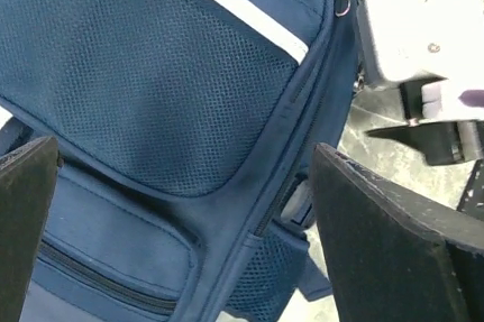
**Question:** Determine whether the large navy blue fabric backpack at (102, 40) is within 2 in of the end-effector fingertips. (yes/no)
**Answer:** no

